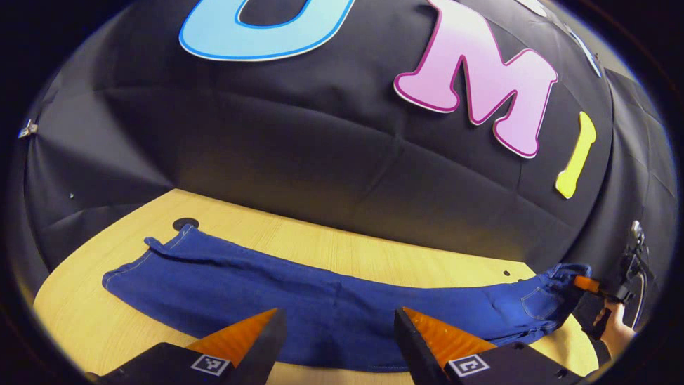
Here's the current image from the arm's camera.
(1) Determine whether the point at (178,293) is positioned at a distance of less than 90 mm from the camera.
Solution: No
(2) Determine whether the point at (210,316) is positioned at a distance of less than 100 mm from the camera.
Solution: No
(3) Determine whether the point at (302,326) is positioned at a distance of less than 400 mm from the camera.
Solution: Yes
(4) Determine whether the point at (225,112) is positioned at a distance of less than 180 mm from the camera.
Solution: No
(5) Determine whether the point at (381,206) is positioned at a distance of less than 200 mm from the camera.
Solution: No
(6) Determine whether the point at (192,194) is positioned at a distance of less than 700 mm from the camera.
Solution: Yes
